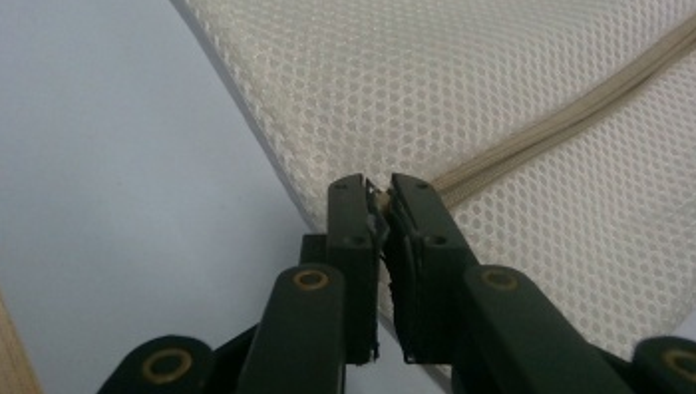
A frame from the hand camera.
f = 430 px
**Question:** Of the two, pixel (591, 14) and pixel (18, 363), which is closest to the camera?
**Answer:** Pixel (18, 363).

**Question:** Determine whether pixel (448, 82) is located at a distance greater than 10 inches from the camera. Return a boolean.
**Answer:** False

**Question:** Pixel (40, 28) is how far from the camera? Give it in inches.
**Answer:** 5.1 inches.

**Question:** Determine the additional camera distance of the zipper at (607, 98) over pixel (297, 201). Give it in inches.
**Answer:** 1.0 inches.

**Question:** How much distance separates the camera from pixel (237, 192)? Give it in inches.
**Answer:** 5.0 inches.

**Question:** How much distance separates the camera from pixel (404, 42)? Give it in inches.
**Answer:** 5.8 inches.

